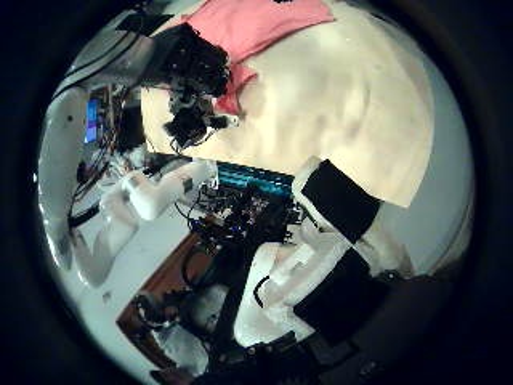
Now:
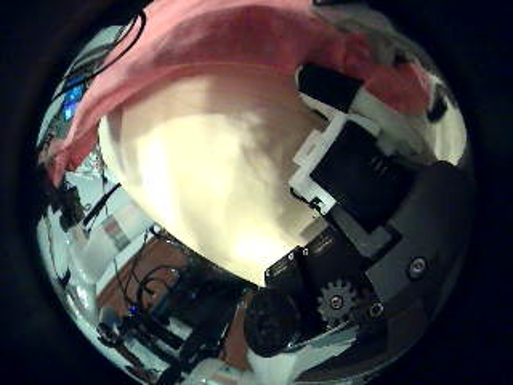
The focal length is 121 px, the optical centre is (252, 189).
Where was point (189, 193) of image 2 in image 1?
[254, 113]
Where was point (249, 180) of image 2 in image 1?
[277, 97]
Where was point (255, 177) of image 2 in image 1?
[279, 95]
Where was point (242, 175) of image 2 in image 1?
[275, 96]
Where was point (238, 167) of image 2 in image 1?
[273, 94]
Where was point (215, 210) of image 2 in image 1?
[266, 115]
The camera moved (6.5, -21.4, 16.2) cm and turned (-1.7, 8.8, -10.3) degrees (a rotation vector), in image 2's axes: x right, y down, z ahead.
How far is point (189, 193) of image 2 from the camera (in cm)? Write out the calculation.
Match in image 1: (254, 113)
Lens distortion: too large to triangulate
Estimated depth: about 12.2 cm
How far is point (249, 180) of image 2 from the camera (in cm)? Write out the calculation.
Match in image 1: (277, 97)
Lens distortion: too large to triangulate
Estimated depth: about 8.8 cm
